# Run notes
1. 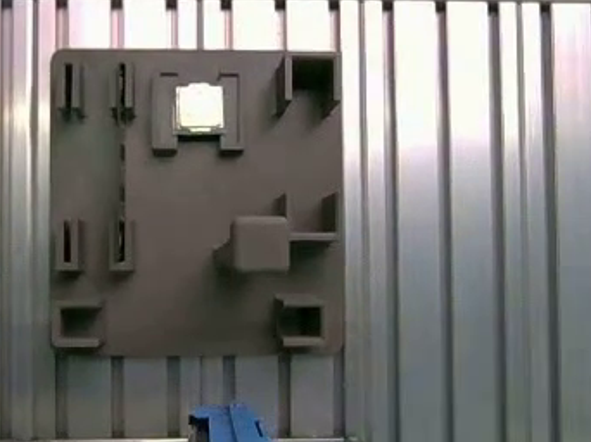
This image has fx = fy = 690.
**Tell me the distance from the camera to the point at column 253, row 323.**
48.0 cm

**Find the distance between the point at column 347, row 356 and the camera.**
49.5 cm

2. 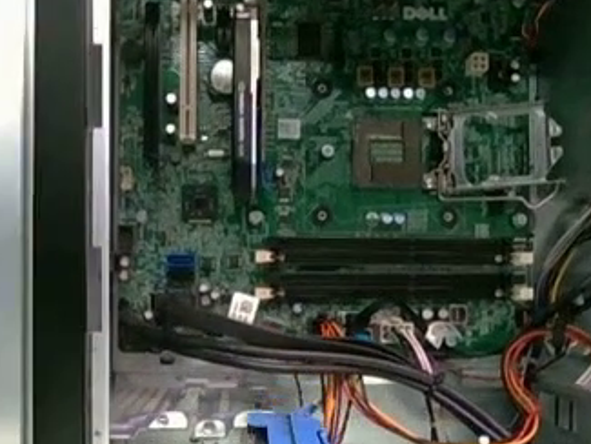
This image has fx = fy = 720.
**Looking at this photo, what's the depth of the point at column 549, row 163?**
41.3 cm

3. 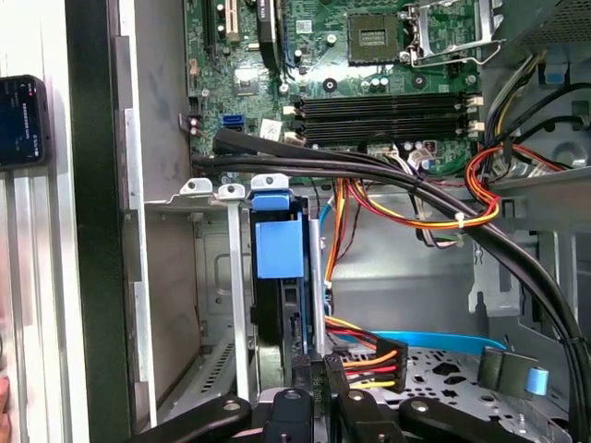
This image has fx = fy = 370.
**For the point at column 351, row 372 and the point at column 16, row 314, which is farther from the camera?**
the point at column 16, row 314

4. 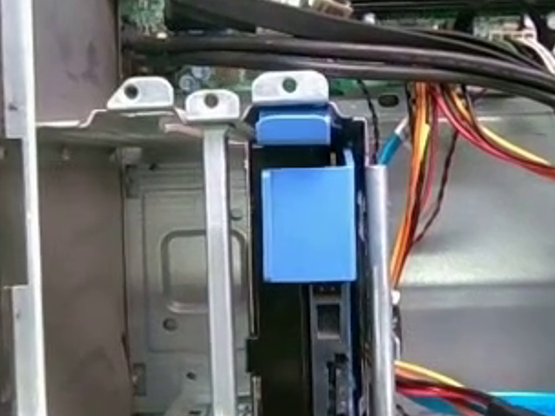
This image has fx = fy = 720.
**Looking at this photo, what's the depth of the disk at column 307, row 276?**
16.6 cm

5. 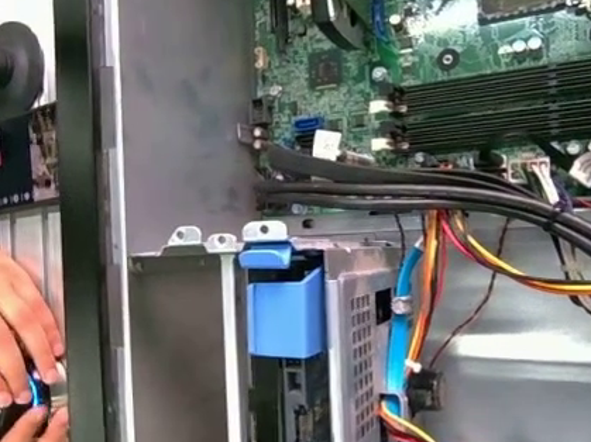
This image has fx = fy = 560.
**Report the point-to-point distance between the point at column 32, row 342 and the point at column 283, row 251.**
32.4 cm

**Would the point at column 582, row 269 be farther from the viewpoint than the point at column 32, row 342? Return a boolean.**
false

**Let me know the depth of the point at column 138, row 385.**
24.5 cm

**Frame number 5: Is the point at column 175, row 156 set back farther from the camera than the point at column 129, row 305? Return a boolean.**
true

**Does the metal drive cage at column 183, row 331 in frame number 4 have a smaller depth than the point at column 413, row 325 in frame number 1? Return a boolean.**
true

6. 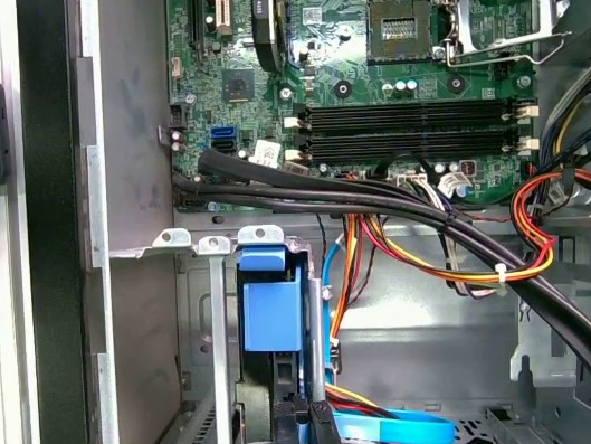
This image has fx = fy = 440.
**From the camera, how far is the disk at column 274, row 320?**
16.5 cm

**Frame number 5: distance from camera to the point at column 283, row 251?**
19.3 cm

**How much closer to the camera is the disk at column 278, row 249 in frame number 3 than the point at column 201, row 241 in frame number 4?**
15.5 cm

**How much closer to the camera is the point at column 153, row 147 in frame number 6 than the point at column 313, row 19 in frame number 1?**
23.6 cm

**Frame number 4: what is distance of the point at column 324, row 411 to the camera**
17.2 cm

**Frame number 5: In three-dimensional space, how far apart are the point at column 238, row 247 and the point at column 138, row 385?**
9.2 cm

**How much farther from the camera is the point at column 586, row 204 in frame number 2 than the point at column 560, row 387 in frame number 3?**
22.2 cm

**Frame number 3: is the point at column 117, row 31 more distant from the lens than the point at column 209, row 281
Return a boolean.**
false

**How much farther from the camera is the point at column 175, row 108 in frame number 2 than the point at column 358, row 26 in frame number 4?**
18.7 cm

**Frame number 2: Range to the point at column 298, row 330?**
41.4 cm

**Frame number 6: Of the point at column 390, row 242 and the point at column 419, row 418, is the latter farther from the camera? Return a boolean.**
false

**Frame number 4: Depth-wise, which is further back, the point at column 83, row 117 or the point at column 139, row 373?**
the point at column 139, row 373

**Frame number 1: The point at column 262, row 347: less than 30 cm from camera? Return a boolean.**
false

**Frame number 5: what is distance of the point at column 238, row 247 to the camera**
20.1 cm

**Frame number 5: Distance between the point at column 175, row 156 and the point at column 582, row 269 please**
19.9 cm

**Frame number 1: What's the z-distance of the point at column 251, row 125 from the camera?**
49.1 cm

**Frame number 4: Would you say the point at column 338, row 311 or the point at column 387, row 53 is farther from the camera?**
the point at column 387, row 53

